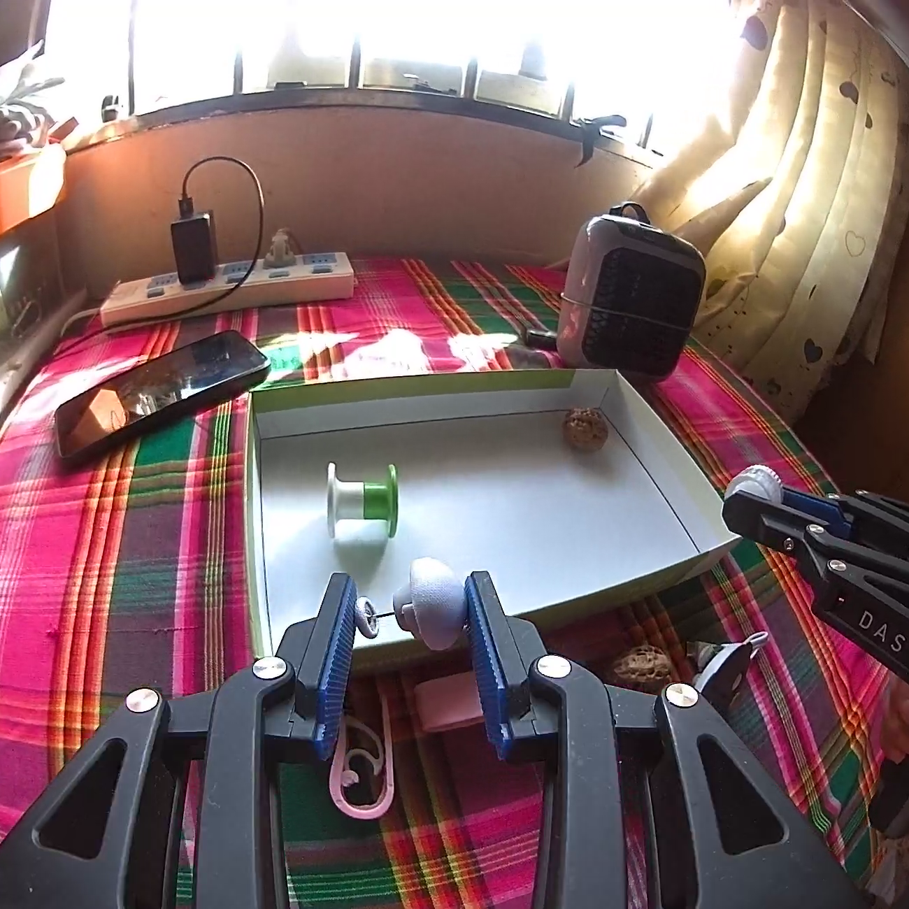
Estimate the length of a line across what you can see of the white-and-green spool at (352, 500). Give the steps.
Actual size ≈ 3.0 cm
Endpoints: (327, 500), (398, 500)
Size in the image = 398 − 327 = 71 px
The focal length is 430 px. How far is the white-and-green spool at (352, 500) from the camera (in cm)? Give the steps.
Distance from the camera = focal length × actual size ÷ size in the image = 430 × 3.0 ÷ 71 = 18.2 cm
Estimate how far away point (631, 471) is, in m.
0.251
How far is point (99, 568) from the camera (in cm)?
17.3
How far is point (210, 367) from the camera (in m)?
0.272
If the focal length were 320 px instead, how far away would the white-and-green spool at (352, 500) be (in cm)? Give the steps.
Distance from the camera = focal length × actual size ÷ size in the image = 320 × 3.0 ÷ 71 = 13.5 cm
